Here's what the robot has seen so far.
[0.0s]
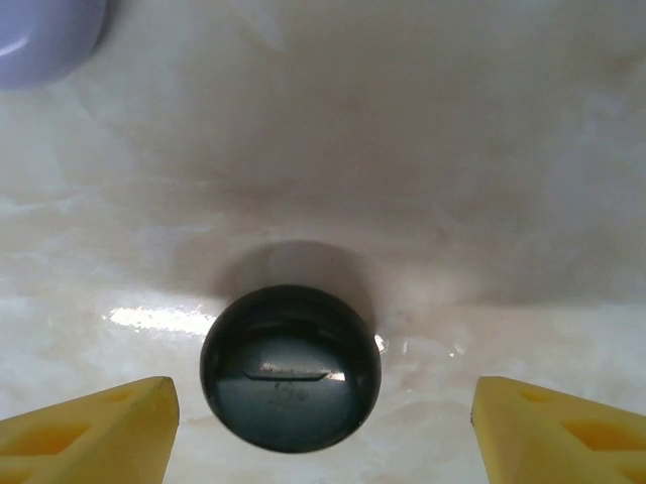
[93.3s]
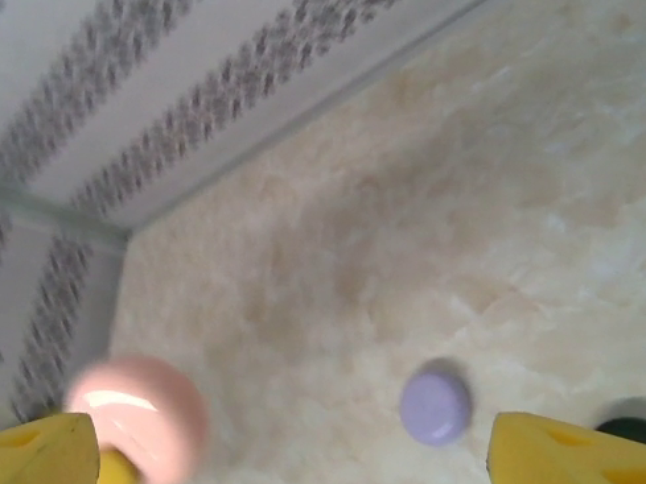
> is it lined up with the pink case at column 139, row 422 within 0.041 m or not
No
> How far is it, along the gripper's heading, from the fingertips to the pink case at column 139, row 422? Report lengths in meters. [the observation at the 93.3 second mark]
0.052
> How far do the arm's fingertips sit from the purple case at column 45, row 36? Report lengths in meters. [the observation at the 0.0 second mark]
0.097
